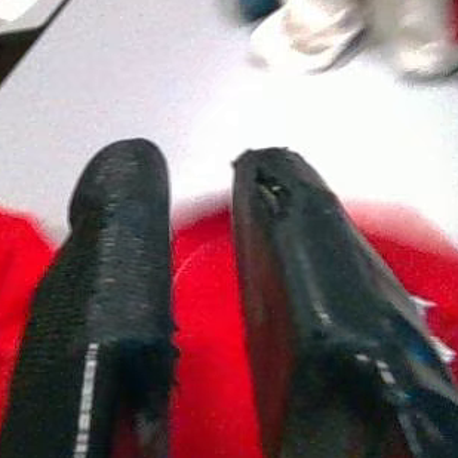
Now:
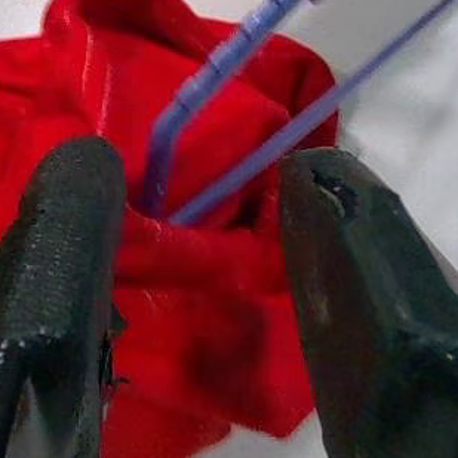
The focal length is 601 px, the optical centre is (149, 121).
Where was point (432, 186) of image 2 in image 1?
out of view
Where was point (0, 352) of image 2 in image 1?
on the gripper
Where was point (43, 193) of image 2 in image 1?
on the gripper
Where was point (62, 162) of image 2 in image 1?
on the gripper
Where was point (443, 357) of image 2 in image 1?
on the gripper
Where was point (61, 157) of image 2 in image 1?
on the gripper
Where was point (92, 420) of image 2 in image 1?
on the gripper
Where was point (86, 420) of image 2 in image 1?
on the gripper
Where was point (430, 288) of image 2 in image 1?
on the gripper
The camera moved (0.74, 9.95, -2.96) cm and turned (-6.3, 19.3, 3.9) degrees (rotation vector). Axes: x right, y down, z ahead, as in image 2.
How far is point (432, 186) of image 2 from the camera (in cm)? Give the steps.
Match in image 1: out of view, so can't triangulate
Depth by eye: about 26.2 cm
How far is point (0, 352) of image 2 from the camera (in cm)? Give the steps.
Match in image 1: it moves with the camera, so can't triangulate
Depth by eye: about 5.6 cm
